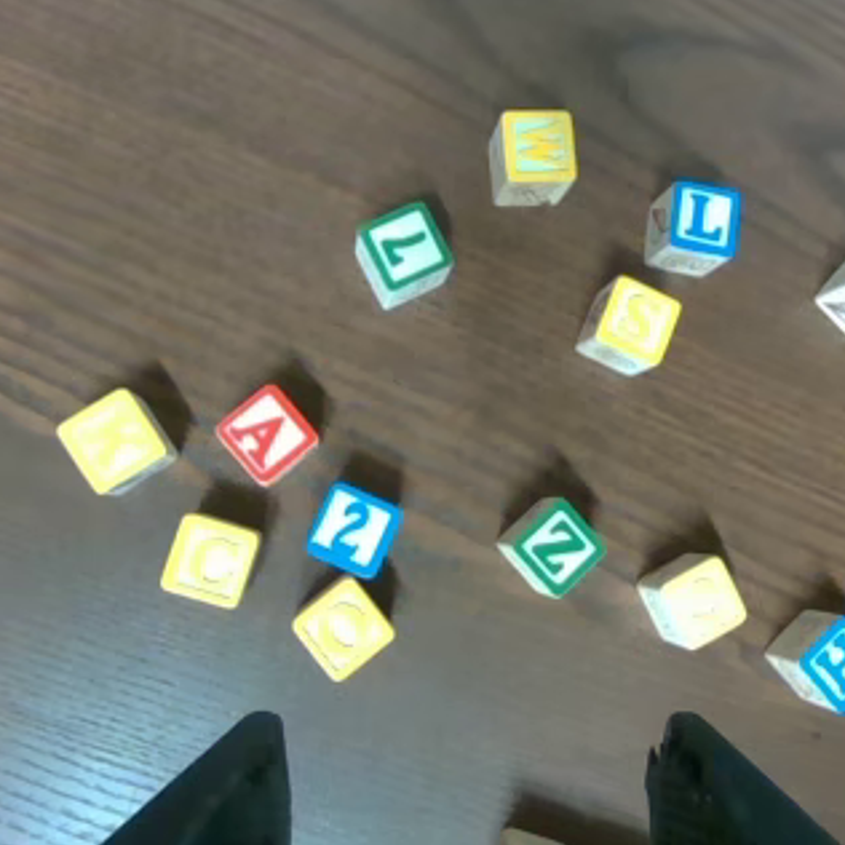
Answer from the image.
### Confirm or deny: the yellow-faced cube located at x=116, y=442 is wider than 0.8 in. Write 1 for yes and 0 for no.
1

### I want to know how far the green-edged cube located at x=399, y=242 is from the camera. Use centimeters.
Around 35 cm.

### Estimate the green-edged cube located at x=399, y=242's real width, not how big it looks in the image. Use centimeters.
3 cm, roughly.

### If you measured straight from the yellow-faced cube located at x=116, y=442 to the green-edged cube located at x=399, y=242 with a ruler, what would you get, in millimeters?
135 mm or so.

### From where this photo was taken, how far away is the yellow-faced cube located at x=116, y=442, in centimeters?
It's 33 cm away.

